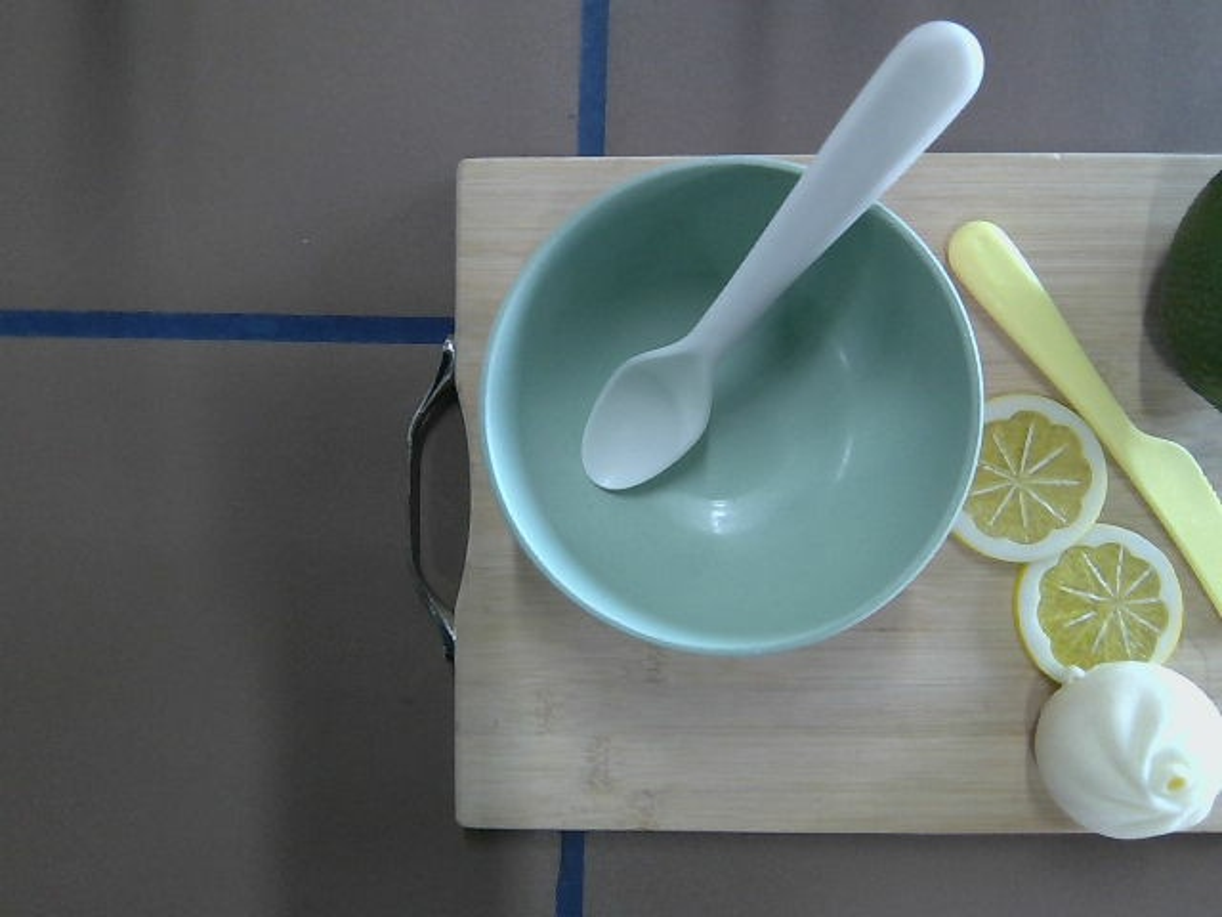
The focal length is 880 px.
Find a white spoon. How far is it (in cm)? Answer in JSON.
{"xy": [655, 402], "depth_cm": 27.6}
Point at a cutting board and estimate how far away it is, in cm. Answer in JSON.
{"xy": [888, 726], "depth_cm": 31.3}
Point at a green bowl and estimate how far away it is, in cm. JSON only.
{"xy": [821, 488], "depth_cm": 28.1}
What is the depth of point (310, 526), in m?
0.33
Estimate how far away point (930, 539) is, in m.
0.23
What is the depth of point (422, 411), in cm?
32.7
